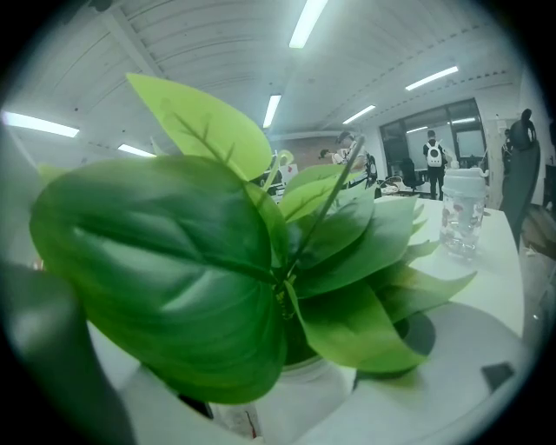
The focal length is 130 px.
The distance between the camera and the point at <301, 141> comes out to 3.99 metres.
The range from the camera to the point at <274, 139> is 3.78 metres.
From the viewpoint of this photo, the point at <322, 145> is 4.16 metres away.
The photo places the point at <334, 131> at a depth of 4.04 metres.
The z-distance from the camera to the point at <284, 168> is 3.63 metres.
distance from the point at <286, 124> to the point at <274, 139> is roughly 0.58 metres
